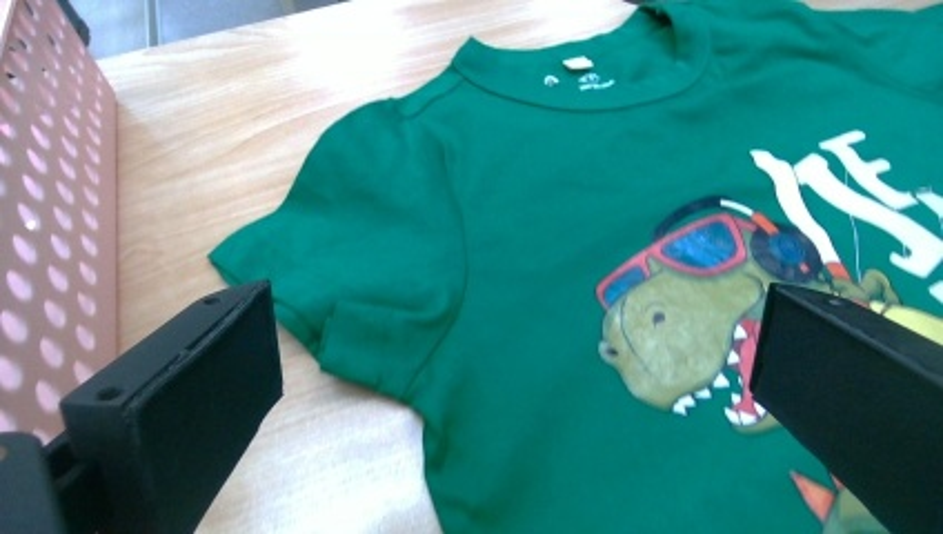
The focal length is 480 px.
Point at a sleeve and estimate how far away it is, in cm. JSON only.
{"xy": [354, 250], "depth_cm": 20.7}
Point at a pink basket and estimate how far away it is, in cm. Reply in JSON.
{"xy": [56, 94], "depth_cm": 20.9}
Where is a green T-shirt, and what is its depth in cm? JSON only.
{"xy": [541, 223], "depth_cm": 21.5}
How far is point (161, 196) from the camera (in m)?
0.236
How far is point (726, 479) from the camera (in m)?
0.150
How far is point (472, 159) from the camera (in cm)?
23.9
